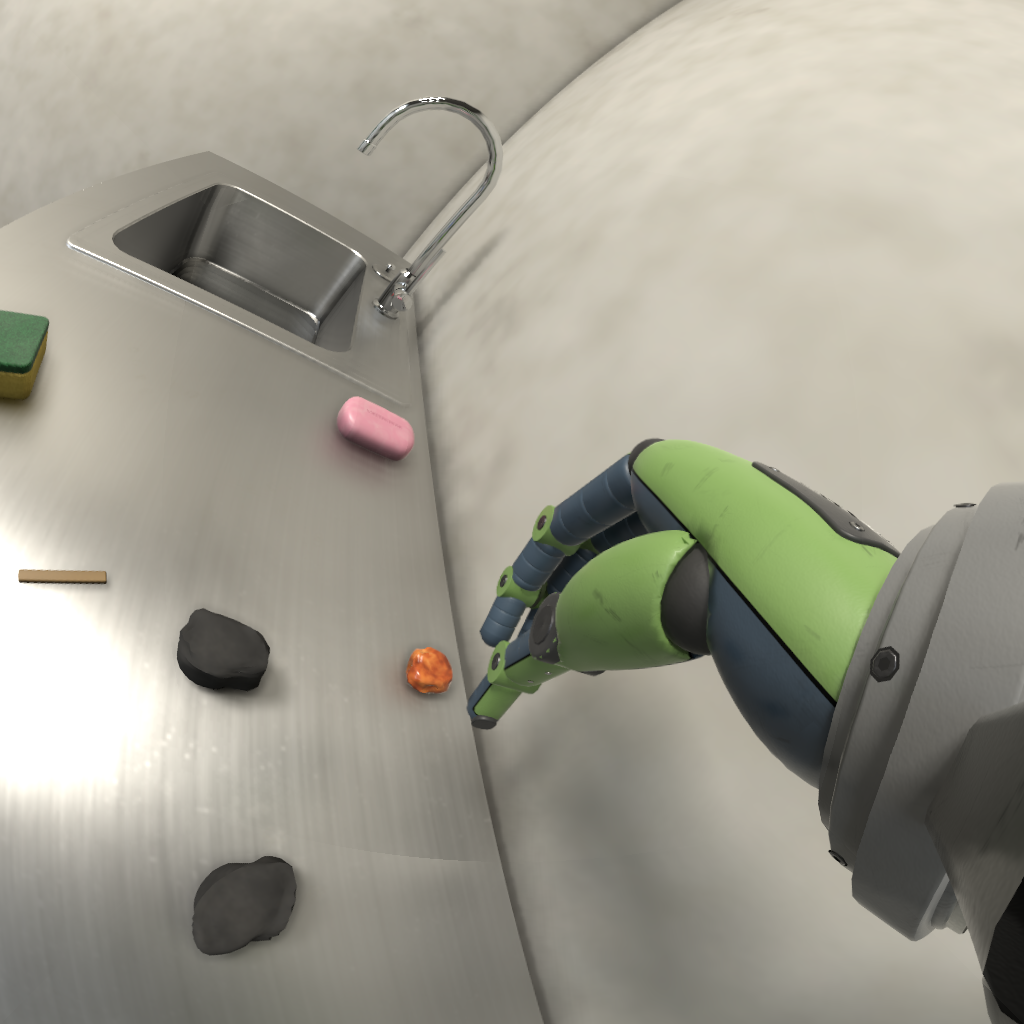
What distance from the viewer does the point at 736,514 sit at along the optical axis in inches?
2.86

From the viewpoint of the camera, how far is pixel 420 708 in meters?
0.299

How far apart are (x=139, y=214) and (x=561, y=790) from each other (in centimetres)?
79.6

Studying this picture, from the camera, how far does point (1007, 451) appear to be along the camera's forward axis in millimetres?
119

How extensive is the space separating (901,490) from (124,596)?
427 mm

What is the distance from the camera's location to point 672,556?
7.9 cm

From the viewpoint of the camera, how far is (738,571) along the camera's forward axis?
6.5cm

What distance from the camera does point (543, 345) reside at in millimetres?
435

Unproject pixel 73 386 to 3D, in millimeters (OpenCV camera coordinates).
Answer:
(-336, -96, 213)

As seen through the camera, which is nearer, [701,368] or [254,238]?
[701,368]

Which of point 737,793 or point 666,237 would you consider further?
point 666,237

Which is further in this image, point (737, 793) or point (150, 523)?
point (150, 523)

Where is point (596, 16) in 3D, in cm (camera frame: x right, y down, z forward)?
(22.8, -133.8, 64.4)

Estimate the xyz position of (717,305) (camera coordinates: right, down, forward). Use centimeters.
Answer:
(15.5, -15.5, 28.6)

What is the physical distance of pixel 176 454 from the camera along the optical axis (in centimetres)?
26.7

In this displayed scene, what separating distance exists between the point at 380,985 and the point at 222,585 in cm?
26.7

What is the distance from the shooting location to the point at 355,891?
0.581 ft

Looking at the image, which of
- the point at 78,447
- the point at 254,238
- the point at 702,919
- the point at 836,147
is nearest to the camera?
the point at 702,919

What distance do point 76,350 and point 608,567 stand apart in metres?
0.429

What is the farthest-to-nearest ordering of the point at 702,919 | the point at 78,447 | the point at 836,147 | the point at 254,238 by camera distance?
the point at 254,238 → the point at 836,147 → the point at 78,447 → the point at 702,919

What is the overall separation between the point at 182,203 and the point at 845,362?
87.6 cm

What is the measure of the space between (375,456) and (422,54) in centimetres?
114.3

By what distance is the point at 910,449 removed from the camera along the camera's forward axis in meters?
0.163
